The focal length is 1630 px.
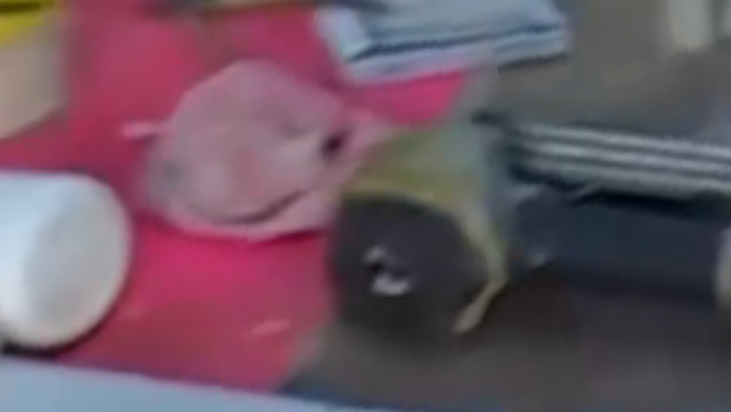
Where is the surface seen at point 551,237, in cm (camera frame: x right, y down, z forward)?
(7.3, 1.2, 63.8)

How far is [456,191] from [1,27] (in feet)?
0.931

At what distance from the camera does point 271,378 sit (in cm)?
65.0

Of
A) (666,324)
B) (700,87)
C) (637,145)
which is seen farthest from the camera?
(700,87)

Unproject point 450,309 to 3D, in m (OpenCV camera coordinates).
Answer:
(0.033, 0.040, 0.628)

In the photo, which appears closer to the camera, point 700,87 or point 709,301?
point 709,301

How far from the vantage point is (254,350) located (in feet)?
2.157

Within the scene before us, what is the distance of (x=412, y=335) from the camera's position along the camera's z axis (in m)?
0.632

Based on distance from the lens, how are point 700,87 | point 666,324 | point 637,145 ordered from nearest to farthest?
1. point 666,324
2. point 637,145
3. point 700,87

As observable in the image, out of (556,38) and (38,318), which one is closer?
(38,318)

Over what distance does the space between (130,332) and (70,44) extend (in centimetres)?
22.5

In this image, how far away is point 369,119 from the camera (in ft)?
2.561

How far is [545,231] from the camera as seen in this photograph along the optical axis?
640 mm

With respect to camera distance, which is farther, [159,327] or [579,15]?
[579,15]

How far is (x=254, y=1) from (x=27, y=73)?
0.165 meters

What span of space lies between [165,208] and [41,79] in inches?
5.77

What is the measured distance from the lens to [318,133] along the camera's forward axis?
760 millimetres

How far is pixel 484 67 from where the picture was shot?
86.8cm

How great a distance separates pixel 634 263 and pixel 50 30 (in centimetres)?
33.9

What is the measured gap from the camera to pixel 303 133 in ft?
2.482

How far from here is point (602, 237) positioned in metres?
0.650

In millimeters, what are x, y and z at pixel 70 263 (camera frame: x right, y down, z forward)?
(-110, 21, 624)

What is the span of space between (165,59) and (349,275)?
0.942 ft
